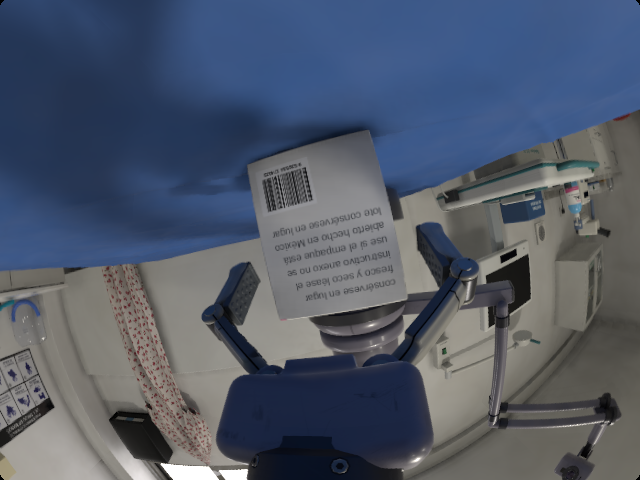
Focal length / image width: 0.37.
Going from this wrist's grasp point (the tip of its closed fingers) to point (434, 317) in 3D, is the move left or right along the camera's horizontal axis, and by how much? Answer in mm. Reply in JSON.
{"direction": "right", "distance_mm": 30}

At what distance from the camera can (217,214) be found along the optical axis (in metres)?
0.242

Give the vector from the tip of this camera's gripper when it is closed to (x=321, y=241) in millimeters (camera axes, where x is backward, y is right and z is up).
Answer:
(9, -6, 7)

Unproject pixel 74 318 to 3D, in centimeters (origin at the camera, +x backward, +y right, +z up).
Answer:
(-69.0, -122.1, -39.0)

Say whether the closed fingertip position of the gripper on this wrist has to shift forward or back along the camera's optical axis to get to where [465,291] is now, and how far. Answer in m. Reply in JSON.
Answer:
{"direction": "back", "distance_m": 0.053}

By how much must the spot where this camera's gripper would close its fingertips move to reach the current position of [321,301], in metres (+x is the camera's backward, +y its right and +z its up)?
(0.008, -0.006, -0.024)

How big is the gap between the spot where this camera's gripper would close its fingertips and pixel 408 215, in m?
0.923

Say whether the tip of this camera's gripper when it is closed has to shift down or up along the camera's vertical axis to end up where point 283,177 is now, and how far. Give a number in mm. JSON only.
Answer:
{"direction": "up", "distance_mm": 41}

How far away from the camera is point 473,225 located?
107.0 centimetres

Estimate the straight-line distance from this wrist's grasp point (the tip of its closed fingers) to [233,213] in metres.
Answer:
0.175

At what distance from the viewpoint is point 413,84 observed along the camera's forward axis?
0.078 metres

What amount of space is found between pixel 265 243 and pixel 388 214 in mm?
65

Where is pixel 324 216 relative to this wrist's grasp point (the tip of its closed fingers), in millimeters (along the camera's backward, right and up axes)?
(10, -4, 20)

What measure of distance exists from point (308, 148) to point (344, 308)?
85mm

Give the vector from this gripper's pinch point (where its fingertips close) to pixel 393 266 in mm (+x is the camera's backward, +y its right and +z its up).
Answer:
(16, 30, -5)

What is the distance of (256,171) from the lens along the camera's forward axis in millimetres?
125

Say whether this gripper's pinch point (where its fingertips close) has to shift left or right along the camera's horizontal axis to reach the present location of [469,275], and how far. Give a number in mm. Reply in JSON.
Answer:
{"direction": "right", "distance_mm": 48}

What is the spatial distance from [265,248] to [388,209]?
6.7 cm

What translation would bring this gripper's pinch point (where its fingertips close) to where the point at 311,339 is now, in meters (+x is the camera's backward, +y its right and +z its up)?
(-0.752, -0.040, -0.381)

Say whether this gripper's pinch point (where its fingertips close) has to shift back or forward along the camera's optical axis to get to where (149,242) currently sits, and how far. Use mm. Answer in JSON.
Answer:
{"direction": "forward", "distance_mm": 164}
